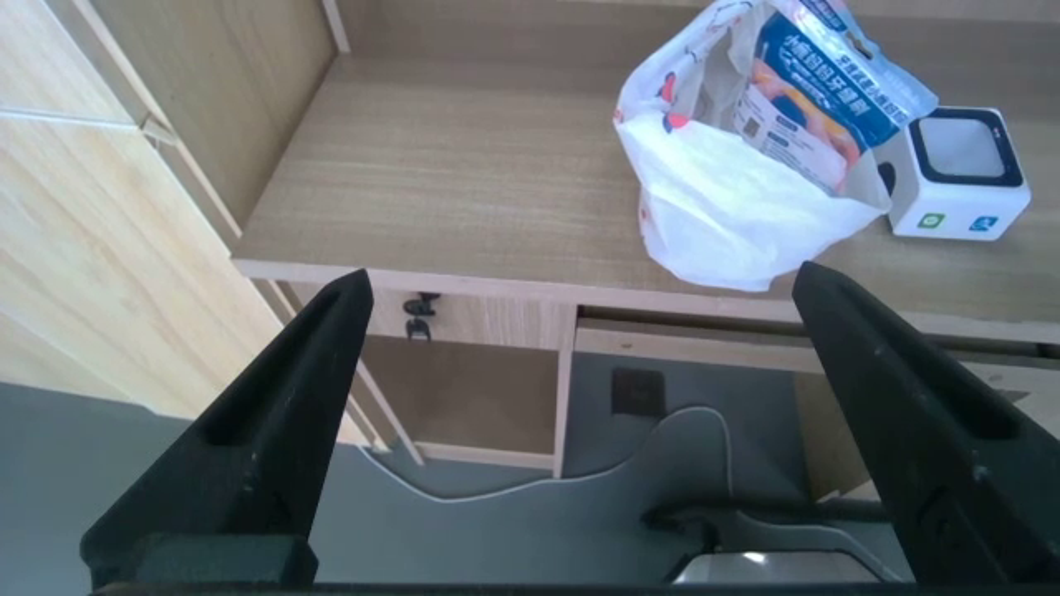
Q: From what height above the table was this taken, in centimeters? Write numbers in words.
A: thirty-nine centimetres
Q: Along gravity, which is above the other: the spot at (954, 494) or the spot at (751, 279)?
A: the spot at (954, 494)
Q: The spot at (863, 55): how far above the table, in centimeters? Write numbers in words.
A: fifteen centimetres
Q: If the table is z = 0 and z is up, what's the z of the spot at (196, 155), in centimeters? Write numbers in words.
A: six centimetres
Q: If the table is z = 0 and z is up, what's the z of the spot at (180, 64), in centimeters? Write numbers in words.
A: twelve centimetres
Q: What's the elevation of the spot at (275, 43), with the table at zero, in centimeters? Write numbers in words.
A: seven centimetres
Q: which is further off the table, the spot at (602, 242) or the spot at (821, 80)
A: the spot at (821, 80)
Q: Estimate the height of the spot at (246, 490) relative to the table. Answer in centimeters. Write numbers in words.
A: thirty-one centimetres
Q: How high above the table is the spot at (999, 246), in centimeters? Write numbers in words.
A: zero centimetres
